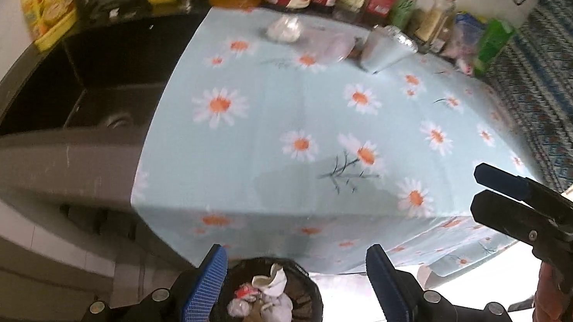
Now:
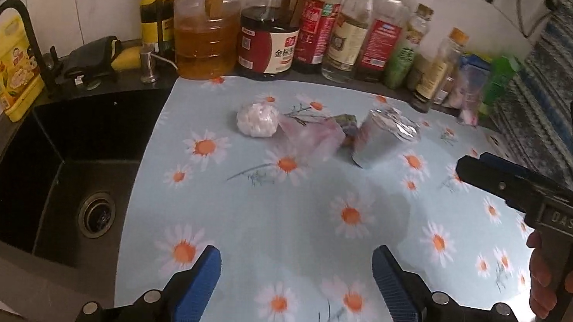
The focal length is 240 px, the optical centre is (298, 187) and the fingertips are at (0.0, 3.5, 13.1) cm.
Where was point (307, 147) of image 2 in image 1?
[324, 49]
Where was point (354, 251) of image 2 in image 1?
[364, 121]
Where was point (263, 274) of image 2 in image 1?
[287, 125]
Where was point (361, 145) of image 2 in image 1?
[367, 53]
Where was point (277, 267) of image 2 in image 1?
[300, 119]
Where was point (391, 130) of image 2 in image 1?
[392, 35]
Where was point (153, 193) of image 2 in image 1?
[193, 69]
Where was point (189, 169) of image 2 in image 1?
[226, 56]
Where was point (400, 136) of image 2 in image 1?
[399, 40]
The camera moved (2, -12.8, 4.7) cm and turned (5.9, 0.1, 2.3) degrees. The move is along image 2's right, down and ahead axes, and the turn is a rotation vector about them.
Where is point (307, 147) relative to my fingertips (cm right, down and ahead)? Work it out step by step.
Match in image 1: (324, 49)
Lens distortion: too large to triangulate
Depth by eye ≈ 28.3 cm
Right of the camera = (x − centre x) × depth ÷ focal length = (307 − 298) × 28.3 ÷ 240 = 1.1 cm
Down from the camera = (y − centre y) × depth ÷ focal length = (147 − 187) × 28.3 ÷ 240 = -4.7 cm
Offset = (right, down, depth) − fingertips = (1.1, -4.7, 28.3) − (0.0, 3.5, 13.1) = (1.1, -8.2, 15.2) cm
Between the fingers? no
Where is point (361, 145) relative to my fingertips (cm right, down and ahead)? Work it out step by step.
Match in image 1: (367, 53)
Lens distortion: too large to triangulate
Depth by eye ≈ 29.5 cm
Right of the camera ≈ 8.0 cm
Down from the camera ≈ -5.4 cm
Offset = (right, down, depth) − fingertips = (8.0, -5.4, 29.5) − (0.0, 3.5, 13.1) = (8.0, -8.9, 16.4) cm
Between the fingers? no
